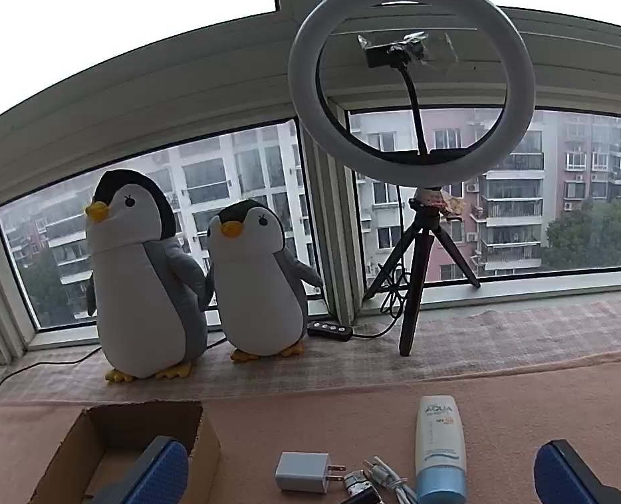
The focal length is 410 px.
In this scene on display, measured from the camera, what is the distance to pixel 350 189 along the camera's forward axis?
0.580 meters

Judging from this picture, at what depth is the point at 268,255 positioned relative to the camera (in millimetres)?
528

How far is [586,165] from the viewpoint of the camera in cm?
56.2

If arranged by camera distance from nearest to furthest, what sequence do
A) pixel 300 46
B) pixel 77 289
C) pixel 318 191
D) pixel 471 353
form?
1. pixel 300 46
2. pixel 471 353
3. pixel 318 191
4. pixel 77 289

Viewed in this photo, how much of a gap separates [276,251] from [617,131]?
1.944ft

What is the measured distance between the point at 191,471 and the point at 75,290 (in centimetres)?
56.1

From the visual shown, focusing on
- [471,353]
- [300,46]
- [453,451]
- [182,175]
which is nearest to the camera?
[453,451]

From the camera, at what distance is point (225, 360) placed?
1.898 feet

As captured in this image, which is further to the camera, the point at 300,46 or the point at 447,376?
the point at 447,376

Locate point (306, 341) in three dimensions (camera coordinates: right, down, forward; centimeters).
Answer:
(-0.7, 13.1, 59.4)

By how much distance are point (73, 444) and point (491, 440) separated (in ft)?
1.473

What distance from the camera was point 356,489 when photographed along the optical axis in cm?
31.6

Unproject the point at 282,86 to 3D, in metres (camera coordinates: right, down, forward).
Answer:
(-0.040, -0.216, 0.502)

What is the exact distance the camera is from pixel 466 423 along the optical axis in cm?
37.7

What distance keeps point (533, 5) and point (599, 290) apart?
490mm

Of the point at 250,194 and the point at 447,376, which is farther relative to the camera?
the point at 250,194

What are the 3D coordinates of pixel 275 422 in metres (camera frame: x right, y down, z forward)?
(-0.042, 0.189, 0.432)

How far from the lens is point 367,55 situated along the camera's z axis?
45.8 centimetres

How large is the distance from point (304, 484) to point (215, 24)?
56.6 cm

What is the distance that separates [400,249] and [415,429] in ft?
0.847

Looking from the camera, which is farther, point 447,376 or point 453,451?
point 447,376

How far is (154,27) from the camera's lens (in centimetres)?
51.7

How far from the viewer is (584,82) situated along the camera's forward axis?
0.449 m
